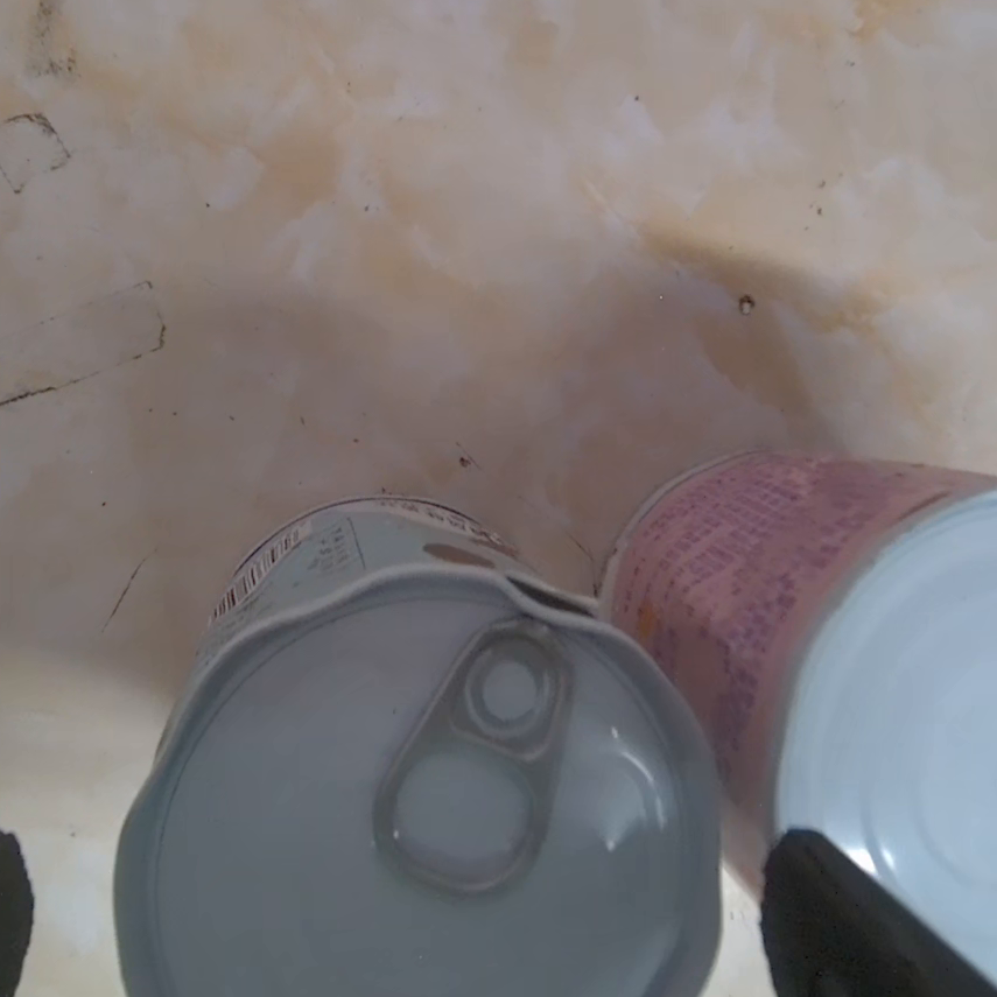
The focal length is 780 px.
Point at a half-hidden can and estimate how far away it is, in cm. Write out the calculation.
Position in the image: (416, 883)
Edges: (159, 753), (702, 984)
Span in pixels = sqrt((702 - 159)^2 + (984 - 753)^2) = 590 px
Real span ≈ 7.4 cm
Depth = focal length * real span / span in pixels = 780 * 7.4 / 590 = 9.8 cm
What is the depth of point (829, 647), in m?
0.100
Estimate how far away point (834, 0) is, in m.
0.160
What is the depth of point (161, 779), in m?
0.091
